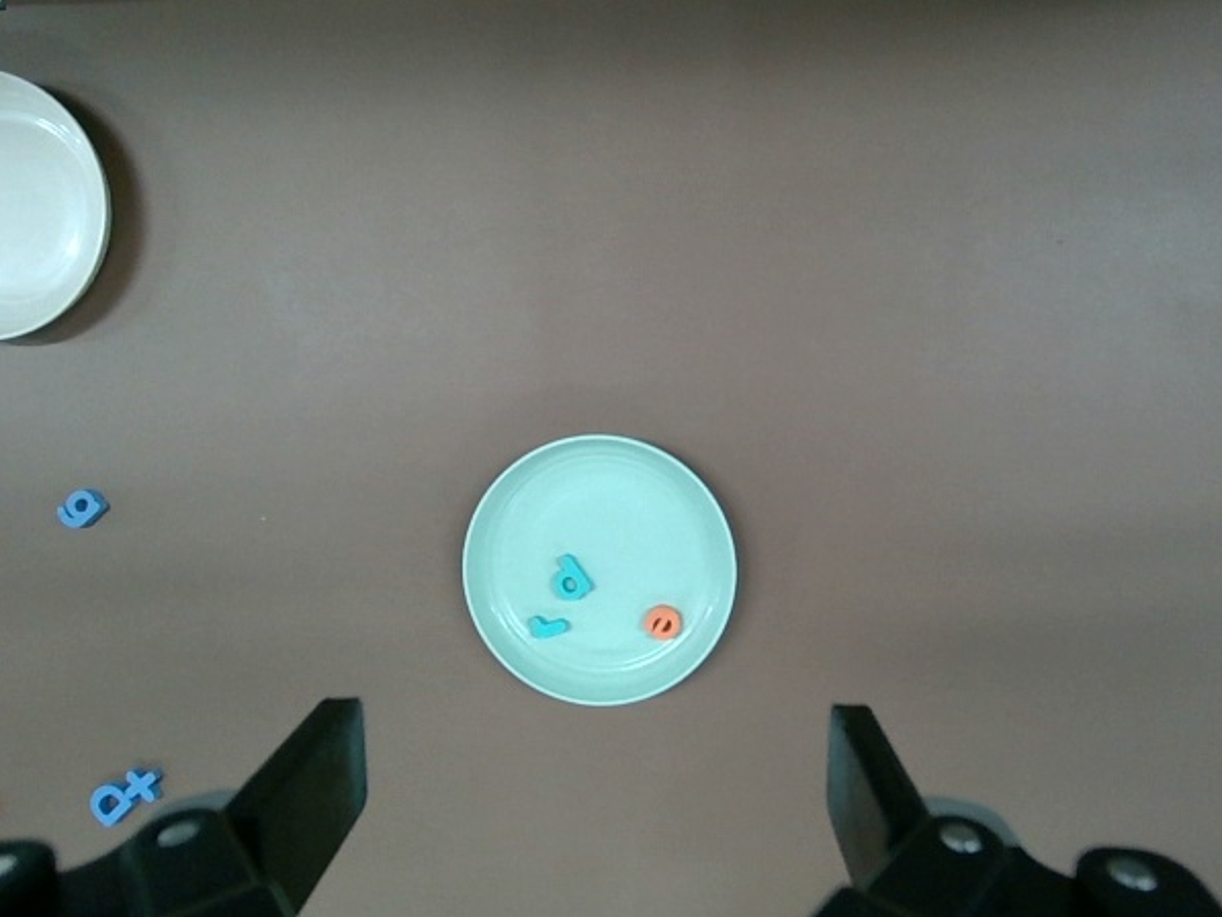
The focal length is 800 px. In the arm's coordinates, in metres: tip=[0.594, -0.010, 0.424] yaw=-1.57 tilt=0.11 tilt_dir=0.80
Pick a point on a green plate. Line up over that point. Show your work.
Green plate: pixel (613, 502)
Where the gripper would land: (680, 491)
Error right in the image ≈ -0.050 m
Error up in the image ≈ -0.008 m
Image right, in the arm's axes = (cos(yaw), sin(yaw)) = (cos(-1.57), sin(-1.57)) = (0.001, -1.000)
Image up, in the arm's axes = (-sin(yaw), cos(yaw)) = (1.000, 0.001)
Move = error right × image right + error up × image up = -0.050 × (0.001, -1.000) + (-0.008) × (1.000, 0.001) = (-0.008, 0.050) m
New position = tip + move = (0.594, -0.010) + (-0.008, 0.050) = (0.586, 0.040) m
Distance to move = √((-0.008)² + 0.050²) = 0.051 m
Lined up already (within 0.02 m)? 0.051 ≥ 0.02, so no
